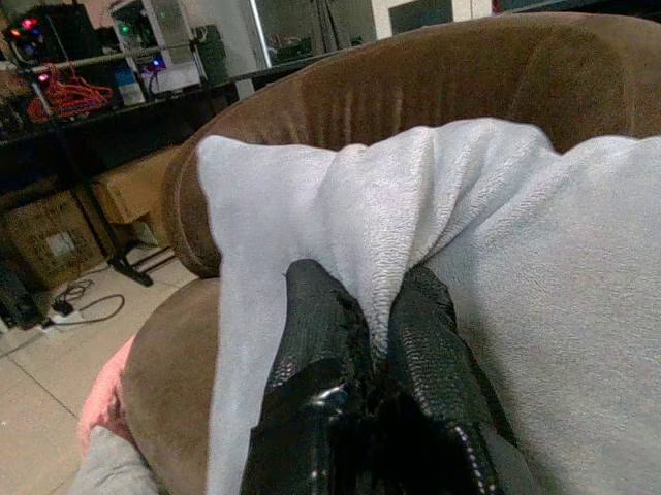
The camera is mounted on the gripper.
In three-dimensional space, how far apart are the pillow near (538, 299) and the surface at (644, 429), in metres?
around 0.028 metres
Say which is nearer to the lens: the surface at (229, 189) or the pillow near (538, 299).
the pillow near (538, 299)
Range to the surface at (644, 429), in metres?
around 0.074 metres
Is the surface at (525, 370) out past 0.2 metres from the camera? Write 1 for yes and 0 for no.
0
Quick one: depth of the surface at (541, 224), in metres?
around 0.093 metres
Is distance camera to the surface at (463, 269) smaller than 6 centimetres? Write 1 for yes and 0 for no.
0
